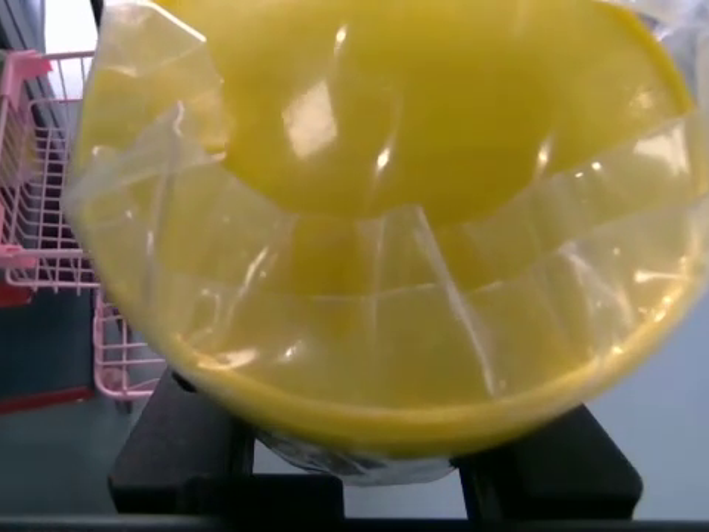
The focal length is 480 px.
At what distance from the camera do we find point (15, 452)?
990mm

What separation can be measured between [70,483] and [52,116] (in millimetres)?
784

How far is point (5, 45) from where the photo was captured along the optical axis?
65.0 centimetres

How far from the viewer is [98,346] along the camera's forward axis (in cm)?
101.5

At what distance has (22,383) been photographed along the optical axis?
0.957 meters

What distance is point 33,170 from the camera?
2.047 ft

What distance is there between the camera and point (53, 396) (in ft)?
3.191

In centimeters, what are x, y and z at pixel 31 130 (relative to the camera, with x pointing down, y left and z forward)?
(-18.9, 45.1, 64.1)

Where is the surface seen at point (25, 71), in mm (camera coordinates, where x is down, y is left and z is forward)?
(-253, 426, 594)

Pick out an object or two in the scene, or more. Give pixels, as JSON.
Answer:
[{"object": "yellow lid", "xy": [409, 192]}]

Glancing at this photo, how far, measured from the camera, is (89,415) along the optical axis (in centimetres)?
105.8

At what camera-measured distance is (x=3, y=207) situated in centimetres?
51.8
